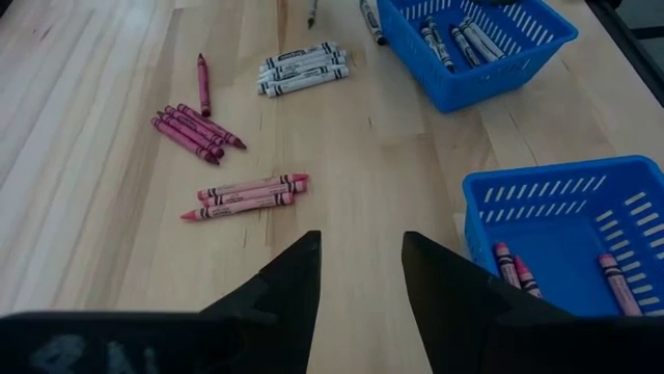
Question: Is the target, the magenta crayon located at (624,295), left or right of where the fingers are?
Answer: Going by the photo, right.

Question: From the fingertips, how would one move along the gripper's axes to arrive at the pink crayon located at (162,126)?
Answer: Move 6.9 inches left, 0.2 inches up and 8.7 inches forward.

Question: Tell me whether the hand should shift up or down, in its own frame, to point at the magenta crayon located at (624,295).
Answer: In the tool frame, pointing straight at the magenta crayon located at (624,295) requires the gripper to move down.

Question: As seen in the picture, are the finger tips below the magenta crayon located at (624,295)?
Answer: No.

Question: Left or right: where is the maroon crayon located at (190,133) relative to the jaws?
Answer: Should be left.

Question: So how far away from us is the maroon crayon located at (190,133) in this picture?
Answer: Its depth is about 12.1 inches.

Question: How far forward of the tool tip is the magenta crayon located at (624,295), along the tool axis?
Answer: 3.0 inches along the approach axis.

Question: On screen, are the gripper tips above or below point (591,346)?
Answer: The gripper tips appear above point (591,346) in the frame.

